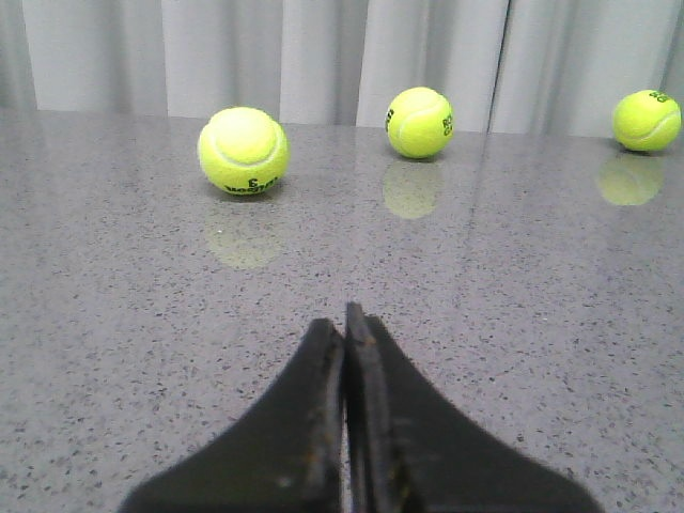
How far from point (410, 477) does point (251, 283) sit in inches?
9.36

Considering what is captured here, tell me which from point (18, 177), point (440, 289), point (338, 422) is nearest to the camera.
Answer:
point (338, 422)

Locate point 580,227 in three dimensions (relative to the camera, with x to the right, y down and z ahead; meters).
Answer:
(0.173, -0.004, 0.384)

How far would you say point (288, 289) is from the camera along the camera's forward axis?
28.9 cm

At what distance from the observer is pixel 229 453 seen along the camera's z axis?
0.067m

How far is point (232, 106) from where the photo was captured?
2.118ft

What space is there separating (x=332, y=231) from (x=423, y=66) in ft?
1.168

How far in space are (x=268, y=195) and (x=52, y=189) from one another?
0.166m

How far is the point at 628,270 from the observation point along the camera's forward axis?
0.325 meters

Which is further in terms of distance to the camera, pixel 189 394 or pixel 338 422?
pixel 189 394

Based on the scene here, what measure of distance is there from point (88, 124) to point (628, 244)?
1.805 feet

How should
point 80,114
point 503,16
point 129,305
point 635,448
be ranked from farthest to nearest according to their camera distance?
point 80,114, point 503,16, point 129,305, point 635,448

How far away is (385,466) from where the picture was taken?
73 mm

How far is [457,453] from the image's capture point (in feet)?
0.221

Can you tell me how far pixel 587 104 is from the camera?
64.0cm

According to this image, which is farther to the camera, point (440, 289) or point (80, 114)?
point (80, 114)

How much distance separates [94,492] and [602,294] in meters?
0.264

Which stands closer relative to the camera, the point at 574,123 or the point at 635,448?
the point at 635,448

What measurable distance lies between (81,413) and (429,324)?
0.516 ft

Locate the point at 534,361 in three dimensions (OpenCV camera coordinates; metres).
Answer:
(0.088, 0.059, 0.240)

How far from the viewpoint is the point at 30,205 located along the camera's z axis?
0.380 meters

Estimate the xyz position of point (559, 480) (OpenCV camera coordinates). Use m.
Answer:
(0.025, 0.029, 0.061)

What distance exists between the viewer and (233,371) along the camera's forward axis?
22.6 centimetres
